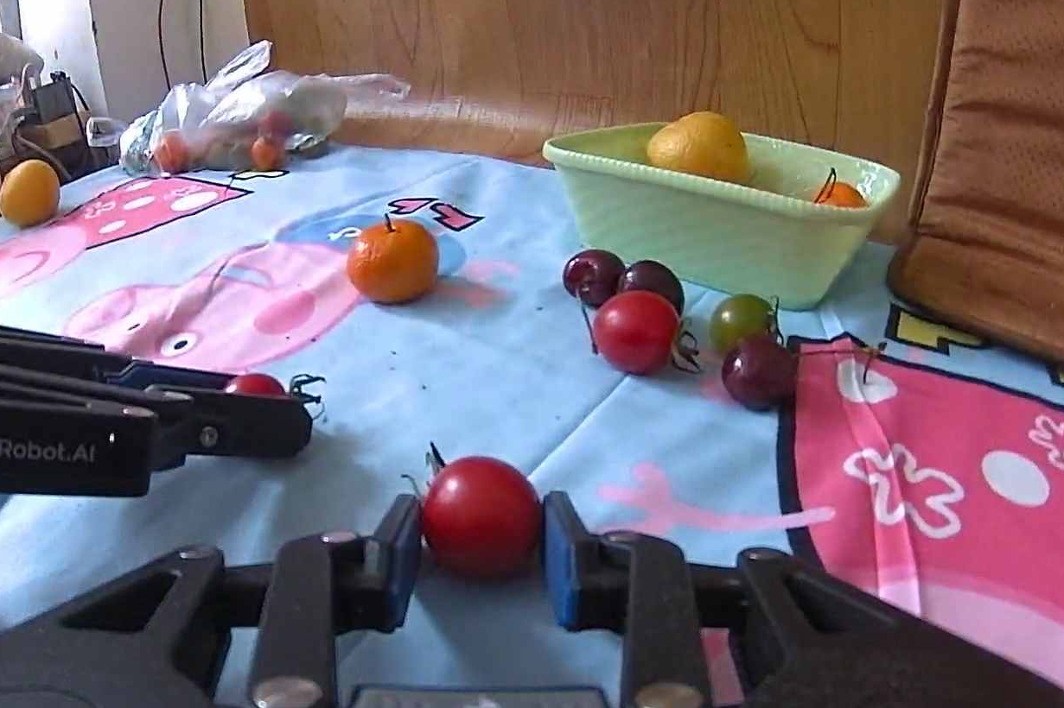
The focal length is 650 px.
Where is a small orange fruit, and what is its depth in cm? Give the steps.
Pixel: (394, 257)
Edge pixels: (348, 257), (438, 265)
Apparent size = √((438 - 348)² + (265 - 257)²) = 90 px
Actual size ≈ 4.1 cm
Depth = focal length · actual size / apparent size = 650 · 4.1 / 90 = 29.6 cm
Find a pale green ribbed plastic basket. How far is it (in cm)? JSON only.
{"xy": [763, 238], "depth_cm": 25.1}
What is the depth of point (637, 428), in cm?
20.1
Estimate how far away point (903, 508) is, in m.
0.156
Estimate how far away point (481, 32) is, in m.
0.515
